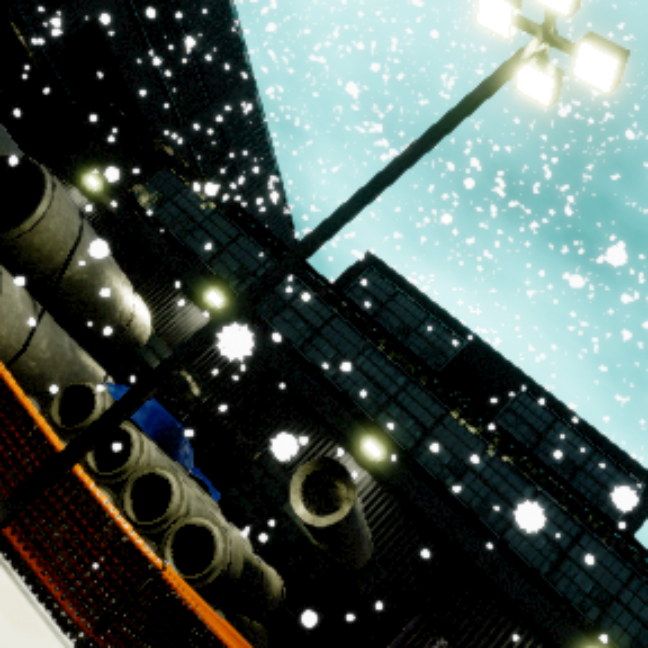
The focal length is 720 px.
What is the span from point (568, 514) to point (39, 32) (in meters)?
21.6

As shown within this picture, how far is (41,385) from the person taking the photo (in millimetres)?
13784

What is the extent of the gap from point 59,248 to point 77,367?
271 cm

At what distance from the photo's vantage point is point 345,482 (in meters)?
11.9

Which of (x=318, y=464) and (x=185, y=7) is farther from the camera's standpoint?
(x=185, y=7)

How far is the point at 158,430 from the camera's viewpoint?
13.6 m

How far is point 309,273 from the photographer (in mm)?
19680

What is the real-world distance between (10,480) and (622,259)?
740 cm

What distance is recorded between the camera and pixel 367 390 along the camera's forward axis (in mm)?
18241

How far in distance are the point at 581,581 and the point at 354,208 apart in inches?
428

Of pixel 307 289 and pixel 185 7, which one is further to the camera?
pixel 185 7

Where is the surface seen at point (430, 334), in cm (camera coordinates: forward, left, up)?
(2200, -325, -19)

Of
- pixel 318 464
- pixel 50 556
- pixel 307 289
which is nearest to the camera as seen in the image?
pixel 50 556

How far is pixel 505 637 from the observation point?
1544 centimetres

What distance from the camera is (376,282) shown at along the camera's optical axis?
23.0 meters

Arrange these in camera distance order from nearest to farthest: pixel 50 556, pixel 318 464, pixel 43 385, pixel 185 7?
pixel 50 556, pixel 318 464, pixel 43 385, pixel 185 7

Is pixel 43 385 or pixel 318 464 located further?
pixel 43 385

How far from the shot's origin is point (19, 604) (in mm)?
7812

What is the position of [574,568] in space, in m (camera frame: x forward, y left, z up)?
(15.98, -5.37, -5.12)

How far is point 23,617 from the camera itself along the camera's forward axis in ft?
25.1

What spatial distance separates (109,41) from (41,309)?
54.2ft

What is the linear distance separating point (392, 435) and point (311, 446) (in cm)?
197

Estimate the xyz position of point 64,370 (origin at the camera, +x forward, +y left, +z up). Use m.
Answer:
(14.23, 5.09, -0.83)
